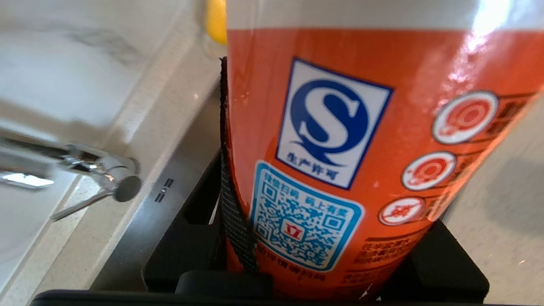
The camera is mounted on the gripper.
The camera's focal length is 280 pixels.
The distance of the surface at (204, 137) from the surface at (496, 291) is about 46.5 centimeters.
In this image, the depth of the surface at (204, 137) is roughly 52.2 centimeters.
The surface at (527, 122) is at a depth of 30.9 centimeters.
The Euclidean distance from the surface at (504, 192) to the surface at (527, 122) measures 8.8 centimeters.
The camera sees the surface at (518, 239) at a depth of 27.9 centimeters.
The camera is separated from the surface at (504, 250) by 28.0 centimeters.
